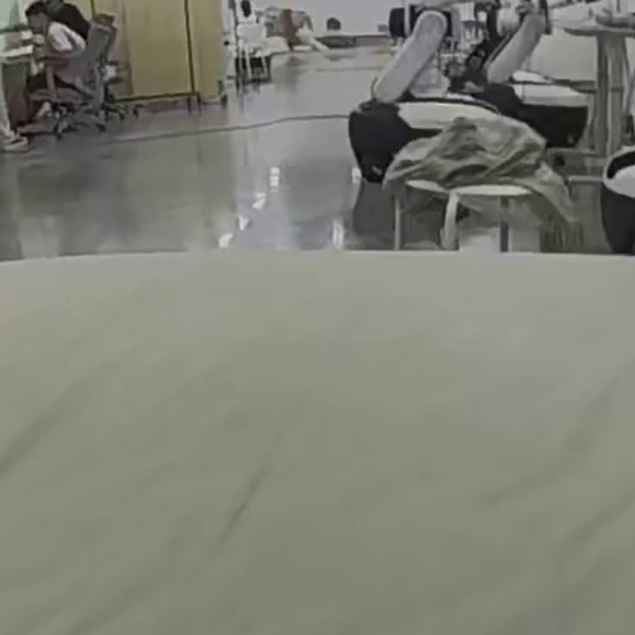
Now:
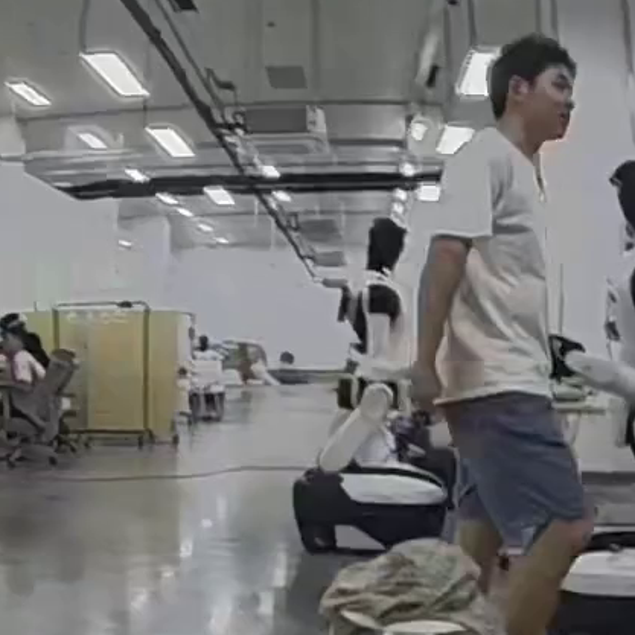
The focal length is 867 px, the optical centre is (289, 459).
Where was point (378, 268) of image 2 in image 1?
out of view
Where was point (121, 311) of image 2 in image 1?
out of view
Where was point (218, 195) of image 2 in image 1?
out of view
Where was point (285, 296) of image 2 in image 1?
out of view
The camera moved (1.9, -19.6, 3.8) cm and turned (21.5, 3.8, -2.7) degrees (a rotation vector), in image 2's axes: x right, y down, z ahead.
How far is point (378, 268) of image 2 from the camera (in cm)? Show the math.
In image 1: out of view, so can't triangulate
Depth ≈ 407.2 cm
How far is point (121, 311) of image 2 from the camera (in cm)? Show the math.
In image 1: out of view, so can't triangulate
Depth ≈ 767.8 cm
